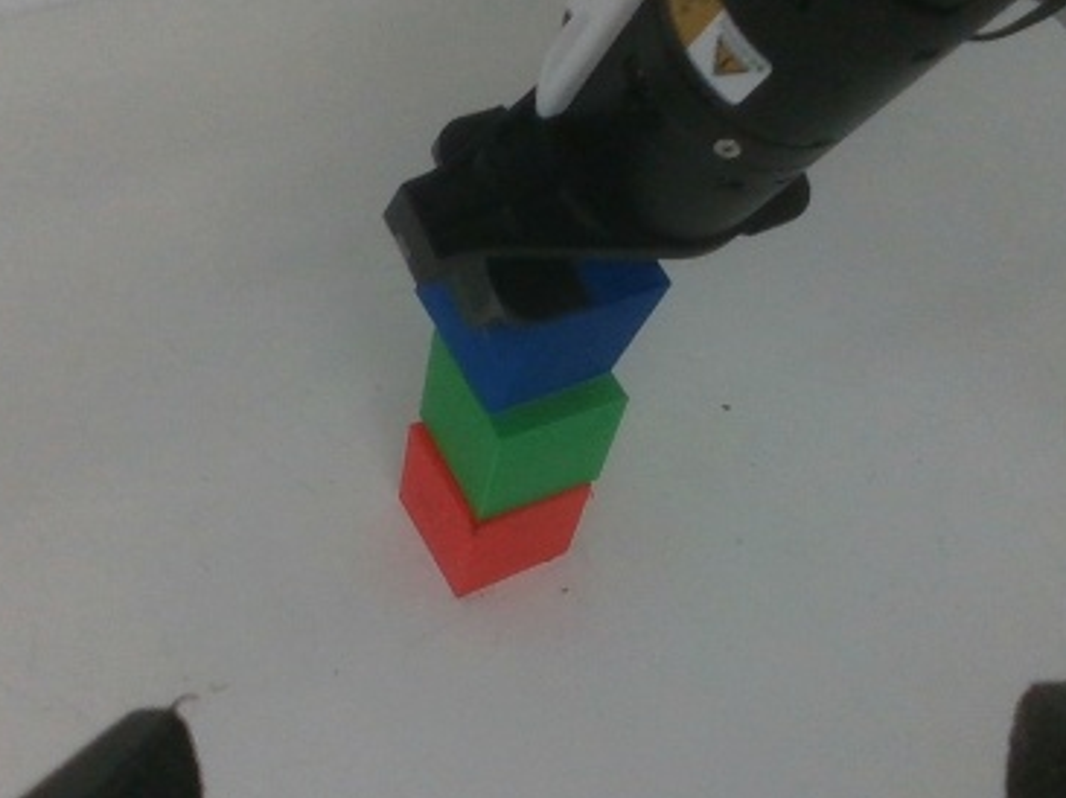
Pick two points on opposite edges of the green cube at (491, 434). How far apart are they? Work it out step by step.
Actual size: about 6.5 cm
Edges: (422, 420), (604, 459)
Size in pixels = sqrt((604 - 422)^2 + (459 - 420)^2) = 186 px
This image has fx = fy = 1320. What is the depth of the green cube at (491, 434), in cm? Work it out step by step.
Depth = focal length * actual size / size in pixels = 1320 * 6.5 / 186 = 46.1 cm
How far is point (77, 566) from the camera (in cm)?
47.7
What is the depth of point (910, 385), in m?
0.58
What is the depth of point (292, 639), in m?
0.47
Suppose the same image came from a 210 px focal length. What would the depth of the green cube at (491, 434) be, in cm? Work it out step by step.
Depth = focal length * actual size / size in pixels = 210 * 6.5 / 186 = 7.3 cm
